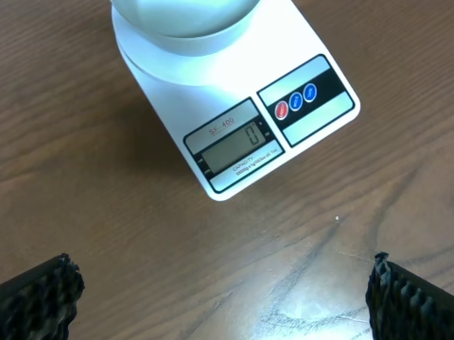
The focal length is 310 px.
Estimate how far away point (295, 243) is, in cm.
26.0
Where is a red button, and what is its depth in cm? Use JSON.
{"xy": [282, 110], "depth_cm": 25.7}
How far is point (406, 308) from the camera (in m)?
0.08
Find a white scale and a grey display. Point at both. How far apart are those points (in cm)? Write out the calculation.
White scale: at (250, 100), depth ≈ 25.7 cm
Grey display: at (246, 140), depth ≈ 25.5 cm
Gap across the image ≈ 3.3 cm
Depth gap = 25.7 − 25.5 = 0.2 cm
Distance = √(gap across the image² + depth gap²) = √(3.3² + 0.2²) = 3.3 cm
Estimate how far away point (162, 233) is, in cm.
26.3
